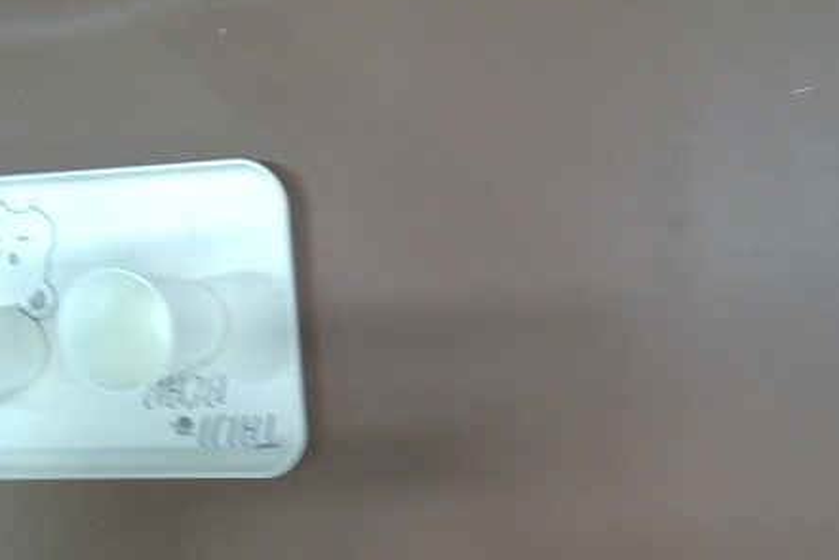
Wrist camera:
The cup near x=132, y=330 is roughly 0.070m across.
